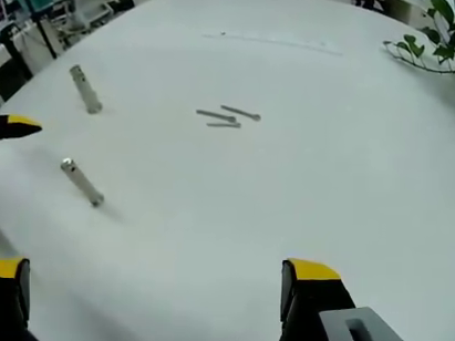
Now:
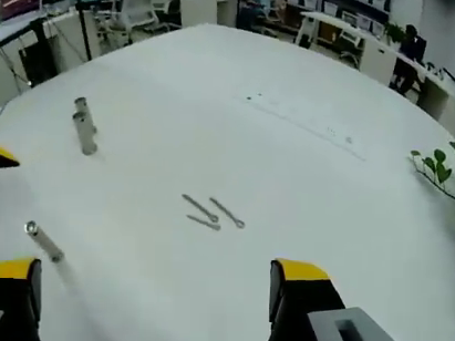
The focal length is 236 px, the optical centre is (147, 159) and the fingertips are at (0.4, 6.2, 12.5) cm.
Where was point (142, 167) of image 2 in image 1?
[149, 104]
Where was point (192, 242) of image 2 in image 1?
[219, 142]
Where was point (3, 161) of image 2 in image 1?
[24, 128]
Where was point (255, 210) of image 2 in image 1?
[264, 106]
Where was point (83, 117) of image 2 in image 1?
[83, 78]
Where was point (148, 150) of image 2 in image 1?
[150, 91]
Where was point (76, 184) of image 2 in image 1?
[94, 135]
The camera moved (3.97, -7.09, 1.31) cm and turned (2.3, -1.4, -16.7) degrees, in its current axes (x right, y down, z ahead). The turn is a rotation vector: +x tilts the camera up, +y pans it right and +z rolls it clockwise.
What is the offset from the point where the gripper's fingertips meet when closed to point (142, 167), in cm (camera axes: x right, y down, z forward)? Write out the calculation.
Match in image 1: (149, 104)
Lens distortion: small
With the camera's turn undone = (149, 104) rotated by (-2.3, 1.4, 16.7) degrees = (169, 117)
Parallax in y = 117 - 167 = -50 px
Pixels from centre = 117 - 159 = -42 px
Depth = (focal length × move down - pixels from centre × move ahead) / parallax = (236 × (-7.09) - (-42) × 1.31) / (-50) = (-1673.24 - (-55.02)) / (-50) = -1618.22 / (-50) = 32.4 cm
Right of the camera = (x - centre x) × depth / focal length = (142 - 147) × 32.4 / 236 = -0.7 cm
Down from the camera = (y - centre y) × depth / focal length = (167 - 159) × 32.4 / 236 = 1.1 cm
From the fingertips = (right, down, depth) - fingertips = (-0.7, 1.1, 32.4) - (0.4, 6.2, 12.5) = (-1.1, -5.1, 19.9) cm
Would the fingertips close on that exact spot? no
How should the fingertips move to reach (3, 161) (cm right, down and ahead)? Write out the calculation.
Match in image 1: (24, 128)
Lens distortion: too large to triangulate
Depth by eye ≈ 27.2 cm
Right of the camera ≈ -19.2 cm
Down from the camera ≈ 0.2 cm
From the fingertips = (right, down, depth) - fingertips = (-19.2, 0.2, 27.2) - (0.4, 6.2, 12.5) = (-19.6, -6.0, 14.7) cm
Would the fingertips close on that exact spot? no
